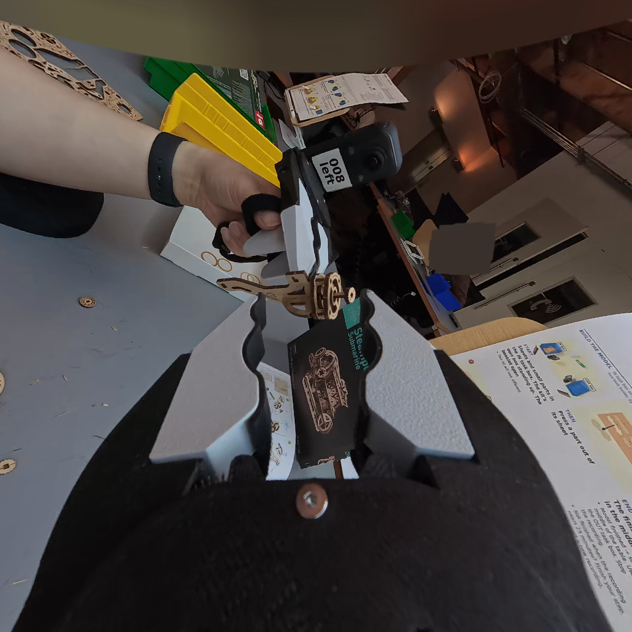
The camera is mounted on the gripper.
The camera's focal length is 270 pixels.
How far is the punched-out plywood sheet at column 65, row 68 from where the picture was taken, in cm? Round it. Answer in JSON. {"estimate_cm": 41}
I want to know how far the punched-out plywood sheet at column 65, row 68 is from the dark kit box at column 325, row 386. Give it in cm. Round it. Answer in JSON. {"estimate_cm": 63}
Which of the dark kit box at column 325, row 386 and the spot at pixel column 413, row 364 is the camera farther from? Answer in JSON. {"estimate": "dark kit box at column 325, row 386"}
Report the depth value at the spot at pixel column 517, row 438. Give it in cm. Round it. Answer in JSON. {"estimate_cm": 6}
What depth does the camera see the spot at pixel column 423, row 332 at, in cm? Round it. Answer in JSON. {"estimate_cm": 222}
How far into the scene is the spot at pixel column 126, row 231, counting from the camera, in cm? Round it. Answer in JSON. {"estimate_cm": 35}
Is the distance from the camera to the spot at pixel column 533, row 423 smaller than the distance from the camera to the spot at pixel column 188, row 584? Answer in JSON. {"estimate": false}
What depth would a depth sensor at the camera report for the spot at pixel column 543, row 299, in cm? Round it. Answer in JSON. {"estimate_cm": 377}
